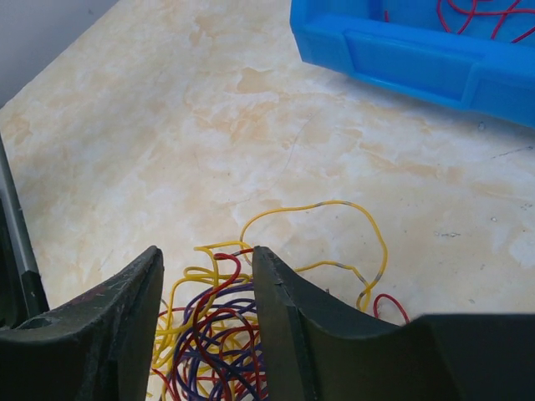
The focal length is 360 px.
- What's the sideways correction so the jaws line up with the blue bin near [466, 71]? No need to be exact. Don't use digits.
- right by twelve centimetres
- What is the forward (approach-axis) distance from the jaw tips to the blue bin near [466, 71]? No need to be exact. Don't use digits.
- seven centimetres
